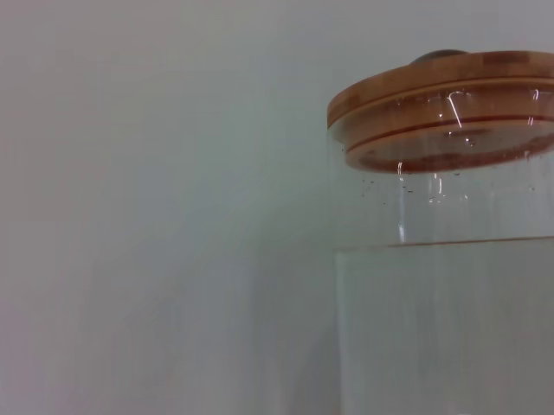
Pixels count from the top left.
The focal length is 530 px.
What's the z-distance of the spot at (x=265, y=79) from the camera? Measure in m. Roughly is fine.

about 0.42 m

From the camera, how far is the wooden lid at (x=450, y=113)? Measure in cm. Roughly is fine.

about 26 cm

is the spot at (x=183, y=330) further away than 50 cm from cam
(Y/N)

N

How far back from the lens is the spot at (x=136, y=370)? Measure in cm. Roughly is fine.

about 38 cm

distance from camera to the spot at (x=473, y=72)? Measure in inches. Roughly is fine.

about 10 in

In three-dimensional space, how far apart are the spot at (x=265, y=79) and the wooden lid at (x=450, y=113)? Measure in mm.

about 194 mm

